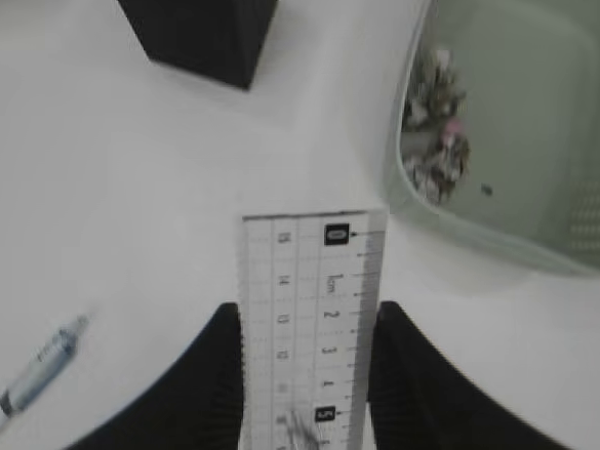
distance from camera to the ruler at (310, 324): 0.108 m
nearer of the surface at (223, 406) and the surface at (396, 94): The surface at (223, 406)
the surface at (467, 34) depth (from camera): 0.352 m
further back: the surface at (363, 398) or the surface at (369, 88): The surface at (369, 88)
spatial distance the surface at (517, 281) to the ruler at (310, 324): 0.262 m
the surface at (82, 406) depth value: 0.311 m
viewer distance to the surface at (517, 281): 0.330 m
